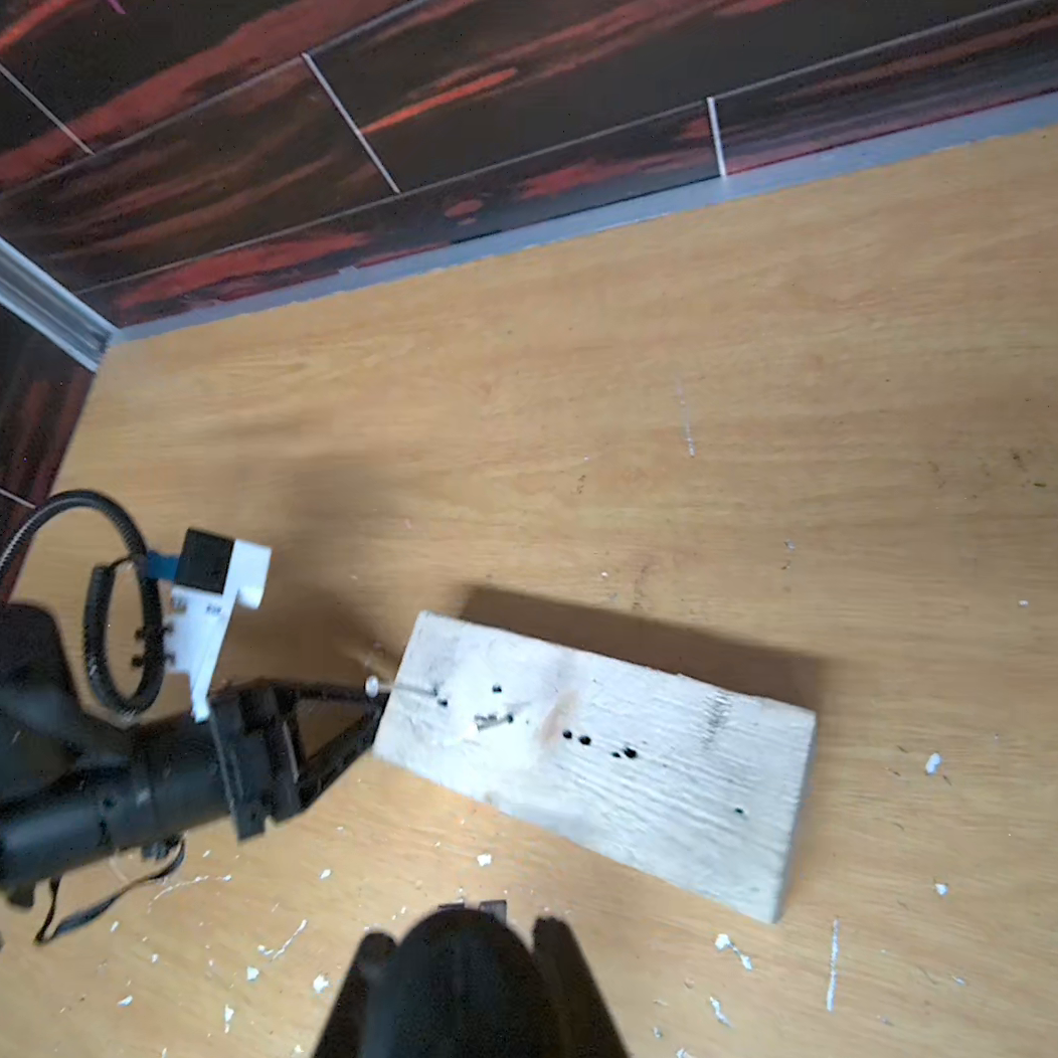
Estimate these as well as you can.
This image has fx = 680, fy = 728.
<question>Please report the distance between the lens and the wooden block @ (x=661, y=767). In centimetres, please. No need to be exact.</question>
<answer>29 cm</answer>
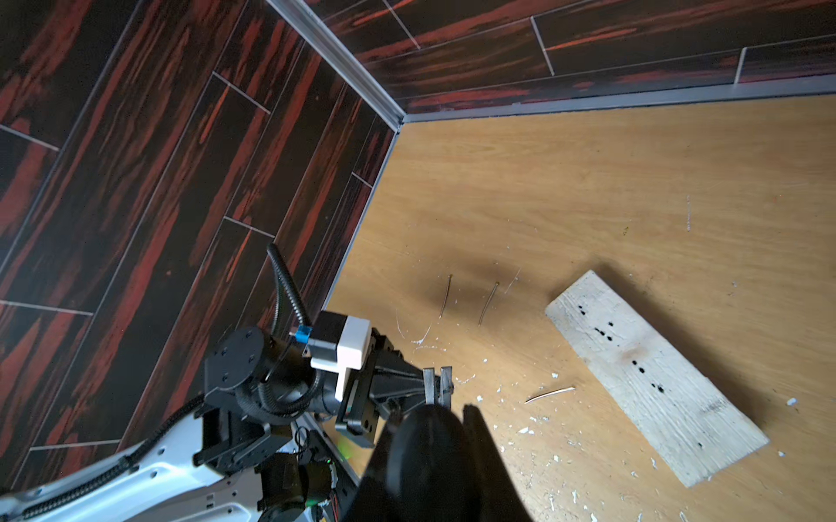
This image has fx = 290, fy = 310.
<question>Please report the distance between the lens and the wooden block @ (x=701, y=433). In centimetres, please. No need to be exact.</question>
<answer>27 cm</answer>
